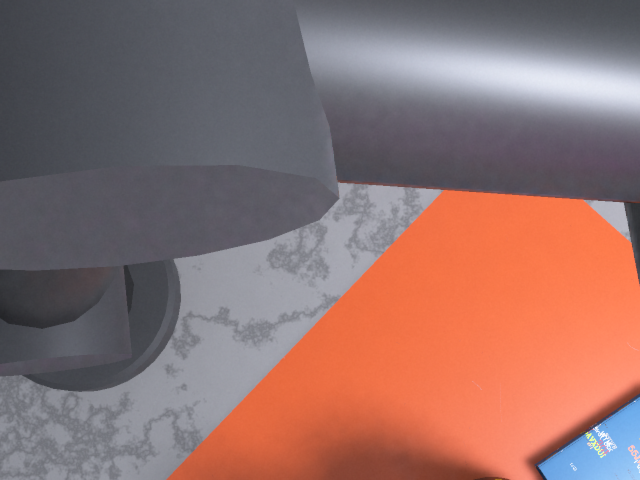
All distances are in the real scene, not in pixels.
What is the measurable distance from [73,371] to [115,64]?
511 mm

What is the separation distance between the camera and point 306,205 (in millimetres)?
225

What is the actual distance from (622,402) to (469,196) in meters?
0.183

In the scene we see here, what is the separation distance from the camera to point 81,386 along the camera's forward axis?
2.149 feet

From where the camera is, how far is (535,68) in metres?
0.233

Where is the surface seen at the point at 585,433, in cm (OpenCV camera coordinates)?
(18.5, 13.5, 66.7)

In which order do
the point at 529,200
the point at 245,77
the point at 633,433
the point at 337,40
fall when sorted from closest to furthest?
the point at 245,77 < the point at 337,40 < the point at 633,433 < the point at 529,200

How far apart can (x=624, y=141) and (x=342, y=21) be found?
0.088m

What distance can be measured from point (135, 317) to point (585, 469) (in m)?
0.328

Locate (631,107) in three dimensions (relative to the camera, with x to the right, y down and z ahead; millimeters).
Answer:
(80, -34, 245)

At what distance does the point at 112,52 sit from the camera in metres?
0.177

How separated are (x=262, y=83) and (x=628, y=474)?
1.814ft

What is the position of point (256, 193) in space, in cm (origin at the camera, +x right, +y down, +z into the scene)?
(-1.4, -1.0, 20.7)

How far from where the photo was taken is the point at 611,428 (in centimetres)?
66.6

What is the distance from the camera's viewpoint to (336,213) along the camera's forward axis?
0.709m

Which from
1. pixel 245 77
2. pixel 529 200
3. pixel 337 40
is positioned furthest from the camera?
pixel 529 200

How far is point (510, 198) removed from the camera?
710 millimetres

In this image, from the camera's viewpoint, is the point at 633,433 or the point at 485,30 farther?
the point at 633,433

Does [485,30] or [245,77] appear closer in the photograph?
[245,77]

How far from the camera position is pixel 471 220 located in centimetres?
70.7

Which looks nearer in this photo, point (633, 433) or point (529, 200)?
point (633, 433)

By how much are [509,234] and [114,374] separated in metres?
0.300

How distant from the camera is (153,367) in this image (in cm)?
69.0
